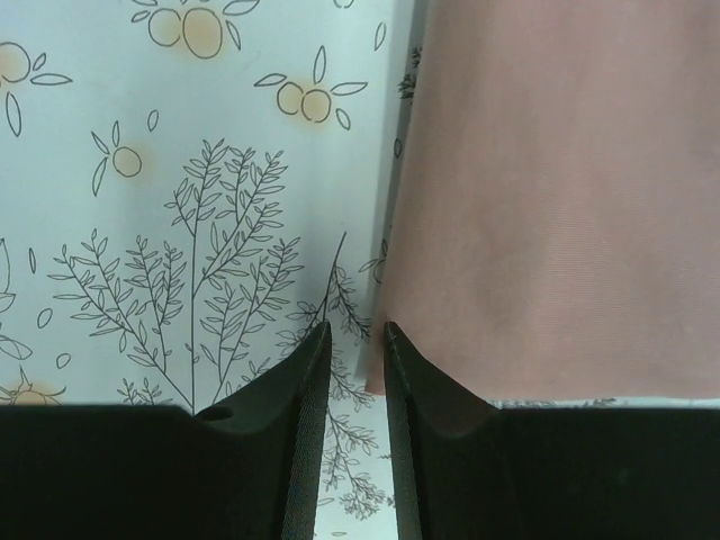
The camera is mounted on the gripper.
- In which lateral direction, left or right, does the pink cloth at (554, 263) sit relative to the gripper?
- Going by the photo, right.
